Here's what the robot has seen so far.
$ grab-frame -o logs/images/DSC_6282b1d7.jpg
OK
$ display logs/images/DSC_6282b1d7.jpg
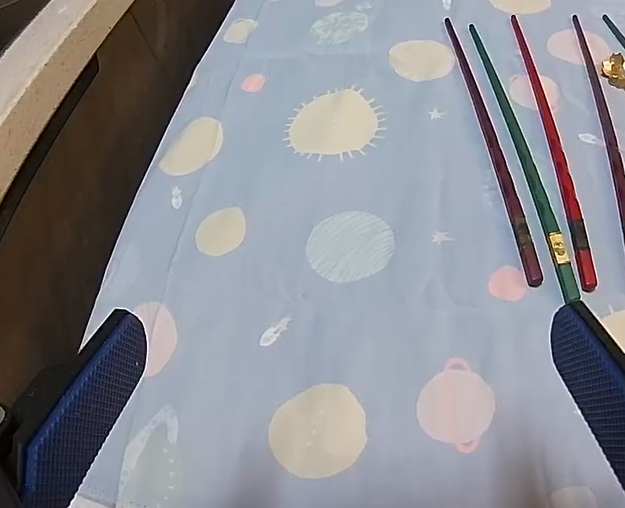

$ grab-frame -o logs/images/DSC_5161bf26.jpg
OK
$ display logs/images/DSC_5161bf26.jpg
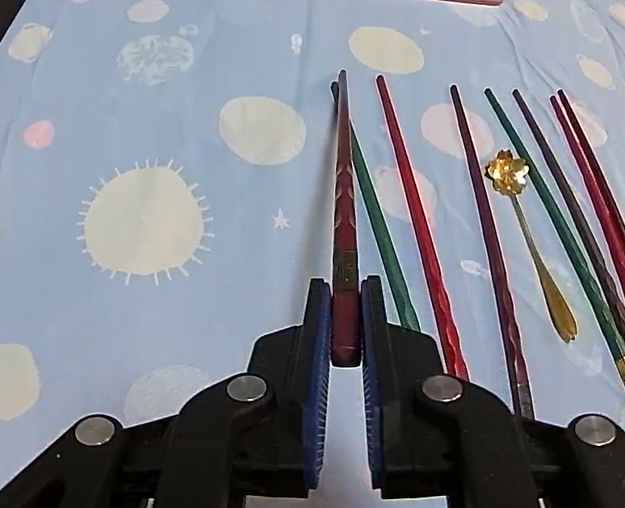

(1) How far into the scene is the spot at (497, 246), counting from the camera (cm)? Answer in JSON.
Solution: {"value_cm": 25.3}
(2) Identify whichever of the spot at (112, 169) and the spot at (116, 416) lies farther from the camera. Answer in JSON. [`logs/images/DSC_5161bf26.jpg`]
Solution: {"value": "spot at (112, 169)"}
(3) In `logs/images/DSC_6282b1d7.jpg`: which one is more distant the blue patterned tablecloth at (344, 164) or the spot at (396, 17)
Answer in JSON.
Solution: {"value": "spot at (396, 17)"}
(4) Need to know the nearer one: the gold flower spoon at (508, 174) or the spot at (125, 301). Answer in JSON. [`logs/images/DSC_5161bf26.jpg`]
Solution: {"value": "spot at (125, 301)"}
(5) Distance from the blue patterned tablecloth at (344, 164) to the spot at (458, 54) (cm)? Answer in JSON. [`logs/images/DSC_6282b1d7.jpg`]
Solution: {"value_cm": 12.6}
